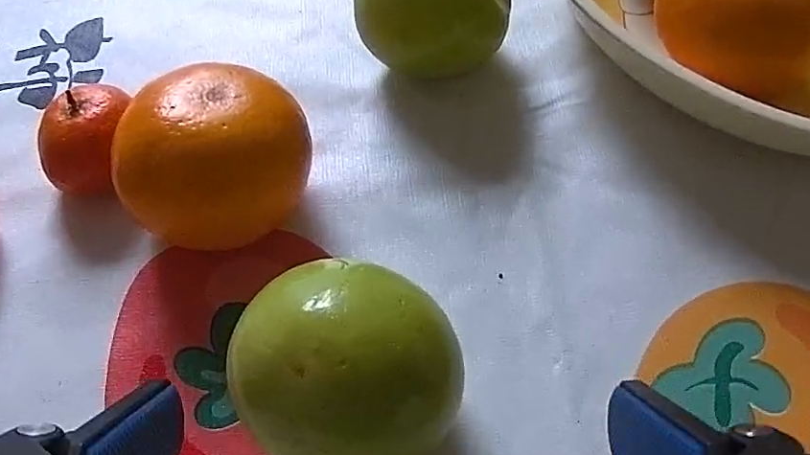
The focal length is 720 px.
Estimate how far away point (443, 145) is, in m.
0.234
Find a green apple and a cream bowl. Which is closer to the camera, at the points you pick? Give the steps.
Green apple: at (343, 374), depth ≈ 14.2 cm
Cream bowl: at (764, 129), depth ≈ 19.7 cm
Comparison: 14.2 < 19.7
Closer to the camera: green apple
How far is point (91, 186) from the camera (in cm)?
21.8
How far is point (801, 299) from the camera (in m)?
0.193
